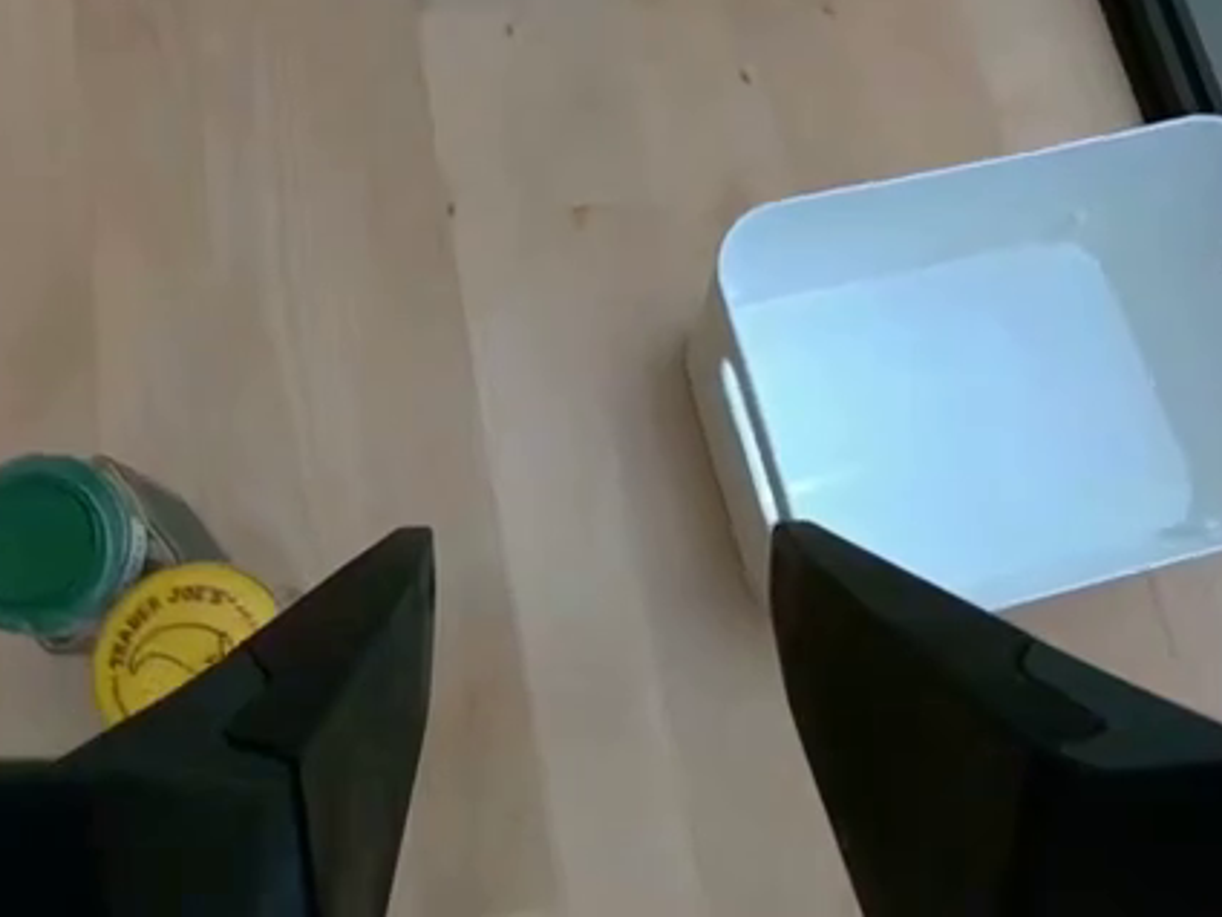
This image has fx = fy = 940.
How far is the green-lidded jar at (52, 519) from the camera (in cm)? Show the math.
True size ≈ 4.4 cm
Endpoints: (14, 461), (108, 603)
Size in pixels = √((108 − 14)² + (603 − 461)²) = 170 px
Distance = focal length × true size ÷ size in pixels = 940 × 4.4 ÷ 170 = 24.3 cm
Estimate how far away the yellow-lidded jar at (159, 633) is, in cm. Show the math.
True size ≈ 4.3 cm
Endpoints: (93, 678), (246, 576)
Size in pixels = √((246 − 93)² + (678 − 576)²) = 184 px
Distance = focal length × true size ÷ size in pixels = 940 × 4.3 ÷ 184 = 22.0 cm
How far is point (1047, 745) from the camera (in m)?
0.06
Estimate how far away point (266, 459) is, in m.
0.34
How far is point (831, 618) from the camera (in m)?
0.09
